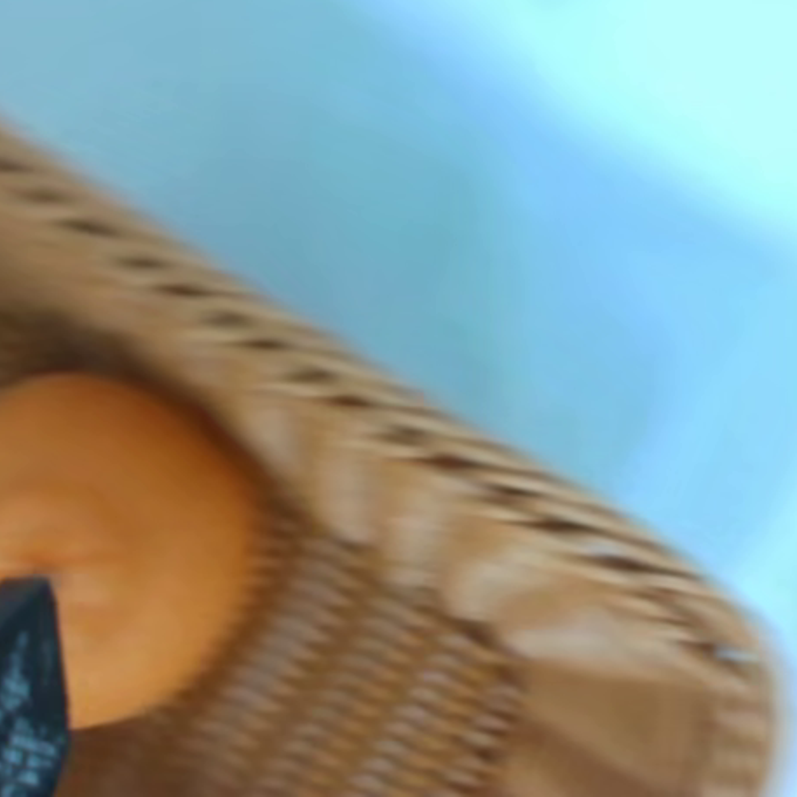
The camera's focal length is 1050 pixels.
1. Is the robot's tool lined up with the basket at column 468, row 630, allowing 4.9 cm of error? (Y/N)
N
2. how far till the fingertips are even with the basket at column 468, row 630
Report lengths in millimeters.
138 mm forward.
